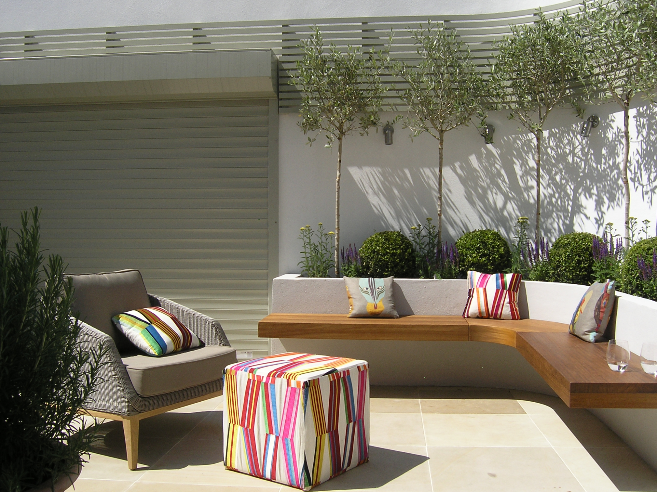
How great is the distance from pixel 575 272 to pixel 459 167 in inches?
62.2

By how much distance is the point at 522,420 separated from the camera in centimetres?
396

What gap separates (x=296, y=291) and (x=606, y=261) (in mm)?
2511

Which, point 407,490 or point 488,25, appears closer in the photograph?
point 407,490

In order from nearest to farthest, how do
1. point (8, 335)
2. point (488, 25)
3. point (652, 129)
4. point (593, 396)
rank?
point (8, 335)
point (593, 396)
point (652, 129)
point (488, 25)

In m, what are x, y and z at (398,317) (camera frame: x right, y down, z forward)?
(0.58, 0.59, 4.80)

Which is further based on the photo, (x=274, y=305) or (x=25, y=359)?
(x=274, y=305)

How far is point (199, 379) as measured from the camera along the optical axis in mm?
3486

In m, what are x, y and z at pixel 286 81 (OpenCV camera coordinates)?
(-0.41, -1.61, 5.78)

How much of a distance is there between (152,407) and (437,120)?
3.47m

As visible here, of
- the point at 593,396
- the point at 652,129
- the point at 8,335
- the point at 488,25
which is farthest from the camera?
the point at 488,25

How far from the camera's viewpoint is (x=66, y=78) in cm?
579

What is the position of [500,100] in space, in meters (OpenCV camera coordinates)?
(1.59, -1.34, 5.40)

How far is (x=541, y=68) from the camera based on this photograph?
16.3 ft

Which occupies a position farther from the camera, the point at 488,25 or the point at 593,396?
the point at 488,25

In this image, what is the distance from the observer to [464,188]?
570 cm

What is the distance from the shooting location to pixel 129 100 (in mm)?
5992

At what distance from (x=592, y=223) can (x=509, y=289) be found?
127cm

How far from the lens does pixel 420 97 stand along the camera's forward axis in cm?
521

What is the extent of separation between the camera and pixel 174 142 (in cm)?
600

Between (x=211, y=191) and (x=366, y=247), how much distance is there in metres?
1.76

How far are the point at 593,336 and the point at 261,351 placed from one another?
10.7 feet

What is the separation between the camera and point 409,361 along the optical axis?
195 inches
